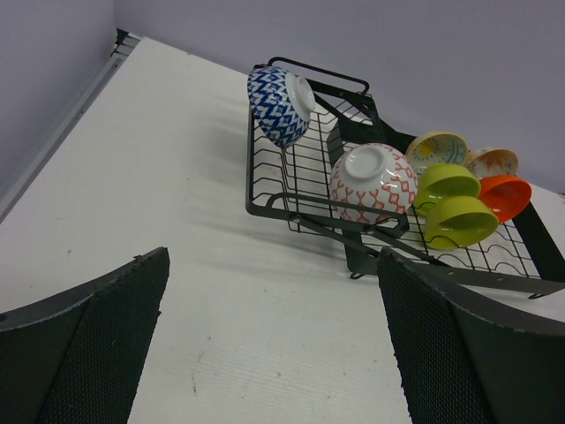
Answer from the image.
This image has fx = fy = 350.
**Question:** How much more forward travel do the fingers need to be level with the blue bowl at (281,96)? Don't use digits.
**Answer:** thirty-two centimetres

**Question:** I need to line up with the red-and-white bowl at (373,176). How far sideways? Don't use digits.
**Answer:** right eleven centimetres

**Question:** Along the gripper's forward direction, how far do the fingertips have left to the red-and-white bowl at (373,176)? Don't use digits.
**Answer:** twenty-two centimetres

